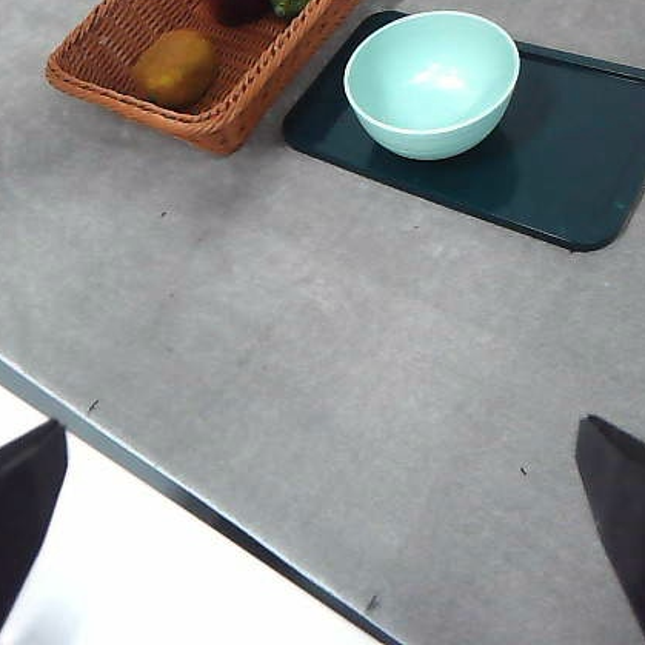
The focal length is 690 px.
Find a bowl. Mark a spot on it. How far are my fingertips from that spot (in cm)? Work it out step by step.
Where the fingertips would meet: pixel (327, 439), depth ≈ 12.3 cm
Bowl: pixel (430, 79), depth ≈ 53.4 cm
Forward = object depth - fingertip depth = 53.4 - 12.3 = 41.1 cm
Right of the fingertips ≈ 8.2 cm
Down from the fingertips ≈ -17.9 cm
Straight-line distance = √(forward² + right² + down²) = √(41.1² + 8.2² + (-17.9)²) = 45.6 cm
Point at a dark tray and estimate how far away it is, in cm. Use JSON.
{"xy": [567, 160], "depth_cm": 49.0}
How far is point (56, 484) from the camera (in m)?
0.120
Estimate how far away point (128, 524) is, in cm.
41.1
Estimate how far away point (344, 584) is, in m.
0.370
